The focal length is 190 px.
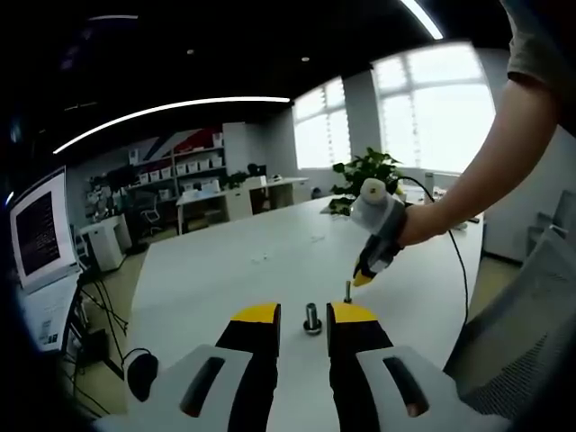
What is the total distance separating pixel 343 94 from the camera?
2.916m

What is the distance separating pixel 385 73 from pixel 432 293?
3.204 m

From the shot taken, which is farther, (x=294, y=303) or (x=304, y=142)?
(x=304, y=142)

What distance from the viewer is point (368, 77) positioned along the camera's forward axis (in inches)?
91.96

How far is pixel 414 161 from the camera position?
89.02 inches

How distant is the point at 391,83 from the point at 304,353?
10.723 feet

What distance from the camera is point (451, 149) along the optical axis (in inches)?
68.10

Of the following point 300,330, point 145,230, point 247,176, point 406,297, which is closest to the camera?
point 300,330

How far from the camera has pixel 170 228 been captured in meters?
3.920

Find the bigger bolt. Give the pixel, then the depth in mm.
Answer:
[312, 318], 305 mm

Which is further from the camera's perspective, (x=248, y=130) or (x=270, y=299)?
(x=248, y=130)

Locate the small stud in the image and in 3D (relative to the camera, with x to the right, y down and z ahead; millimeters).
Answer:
(347,290), at (99, 148, 374)

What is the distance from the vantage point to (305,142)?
4329 mm

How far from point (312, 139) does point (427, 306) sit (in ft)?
14.111

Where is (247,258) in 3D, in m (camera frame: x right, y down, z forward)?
(-0.186, 0.136, 0.645)

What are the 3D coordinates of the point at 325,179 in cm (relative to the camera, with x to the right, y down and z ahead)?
(52.5, -86.1, 397.4)

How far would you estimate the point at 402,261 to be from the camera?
0.516m

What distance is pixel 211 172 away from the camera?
4997 mm

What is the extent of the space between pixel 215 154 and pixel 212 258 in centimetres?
532.7
